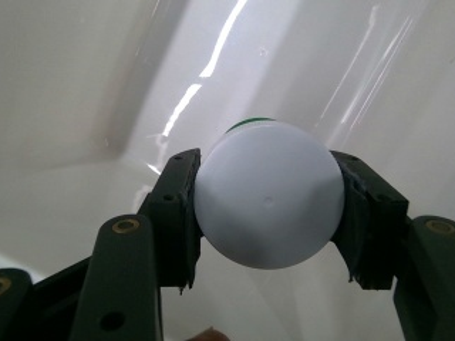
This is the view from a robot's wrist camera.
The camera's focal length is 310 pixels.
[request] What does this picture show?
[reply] A dark two-fingered gripper holds an object with a round white top above a shiny pale surface.
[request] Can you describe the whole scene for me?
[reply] Two dark gripper arms reach in from the lower corners and close on an object with a smooth, round white top and a bit of green at its edge. Behind it is a glossy, pale surface with bright streaks of reflected light. A small brownish shape is just visible at the bottom edge.
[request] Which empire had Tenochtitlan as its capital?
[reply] Tenochtitlan was the capital of the Aztec Empire.
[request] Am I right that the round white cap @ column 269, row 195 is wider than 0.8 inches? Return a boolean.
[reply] True
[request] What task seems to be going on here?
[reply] The gripper seems to be picking up or placing a round-topped object.
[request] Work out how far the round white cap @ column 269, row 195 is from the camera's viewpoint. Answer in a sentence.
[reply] The camera sees the round white cap @ column 269, row 195 at a depth of 3.4 inches.
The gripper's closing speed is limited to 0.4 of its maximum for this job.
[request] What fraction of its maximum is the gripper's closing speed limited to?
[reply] 0.4 of its maximum
